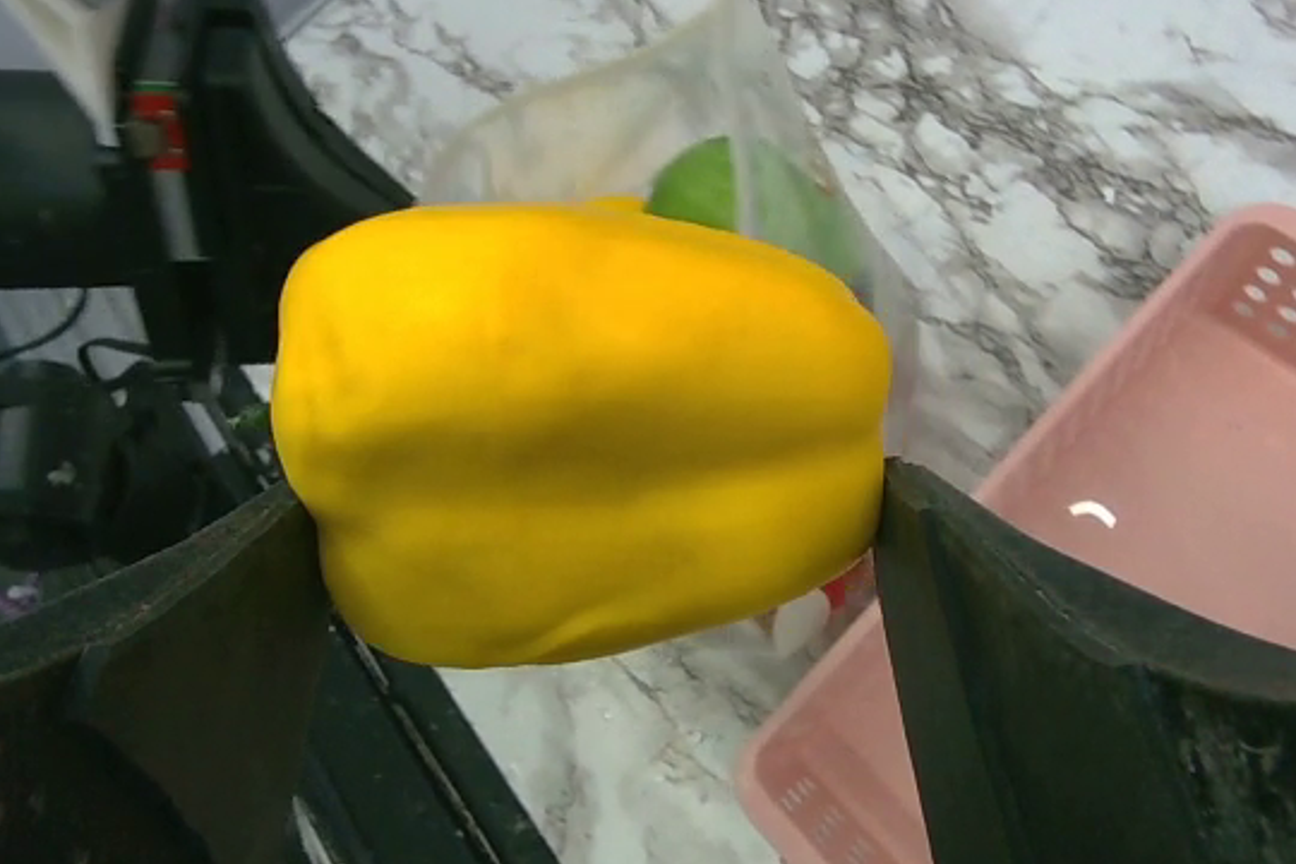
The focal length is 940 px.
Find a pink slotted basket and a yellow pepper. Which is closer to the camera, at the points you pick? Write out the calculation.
Pink slotted basket: at (1258, 392), depth ≈ 40.0 cm
Yellow pepper: at (582, 433), depth ≈ 12.1 cm
Compare the depths: 12.1 < 40.0
Answer: yellow pepper
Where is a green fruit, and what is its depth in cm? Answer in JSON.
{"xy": [805, 222], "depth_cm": 26.9}
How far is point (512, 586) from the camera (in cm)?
12.7
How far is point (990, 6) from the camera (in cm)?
49.5
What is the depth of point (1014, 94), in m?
0.476
